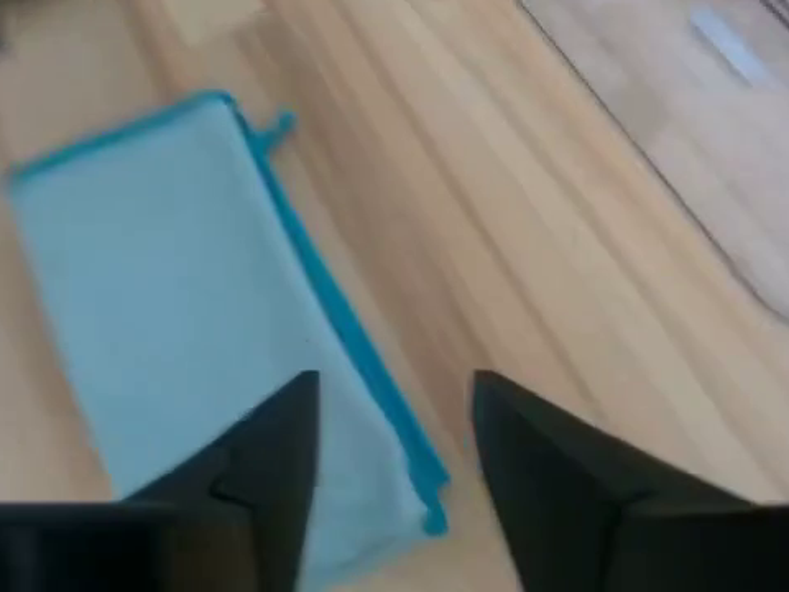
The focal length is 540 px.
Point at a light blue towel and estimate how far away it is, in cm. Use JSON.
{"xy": [178, 375], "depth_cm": 19.2}
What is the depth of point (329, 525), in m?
0.179
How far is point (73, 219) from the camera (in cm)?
21.1
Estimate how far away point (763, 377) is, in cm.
18.9
